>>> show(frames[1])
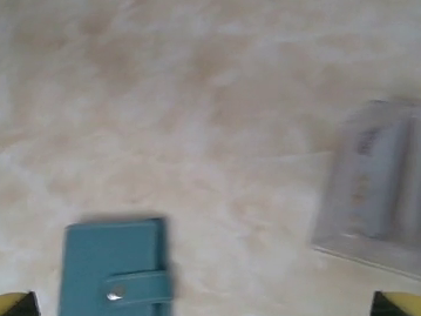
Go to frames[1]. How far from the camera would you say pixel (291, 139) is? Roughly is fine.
378mm
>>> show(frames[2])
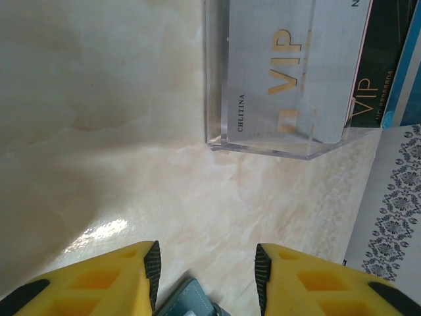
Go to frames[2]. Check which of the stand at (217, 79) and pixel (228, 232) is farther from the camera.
pixel (228, 232)
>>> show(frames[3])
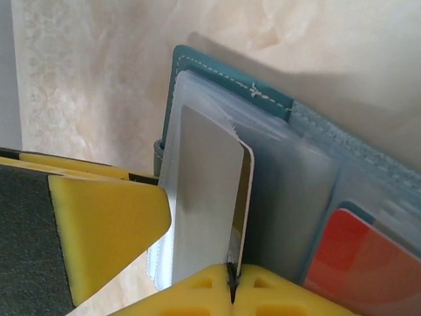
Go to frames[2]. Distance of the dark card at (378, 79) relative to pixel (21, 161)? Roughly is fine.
156mm
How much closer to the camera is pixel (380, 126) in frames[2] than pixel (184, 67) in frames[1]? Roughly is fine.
288mm
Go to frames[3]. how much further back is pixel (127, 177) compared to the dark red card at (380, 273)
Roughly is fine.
73mm
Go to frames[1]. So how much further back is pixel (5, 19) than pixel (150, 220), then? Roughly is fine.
143mm
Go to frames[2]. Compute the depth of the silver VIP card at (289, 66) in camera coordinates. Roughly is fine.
112mm
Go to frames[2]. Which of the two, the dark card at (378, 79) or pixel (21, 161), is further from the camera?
the dark card at (378, 79)
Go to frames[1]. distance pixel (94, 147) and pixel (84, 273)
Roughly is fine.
115mm
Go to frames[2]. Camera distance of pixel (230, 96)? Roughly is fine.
120mm
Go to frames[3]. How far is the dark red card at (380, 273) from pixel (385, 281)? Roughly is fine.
2mm
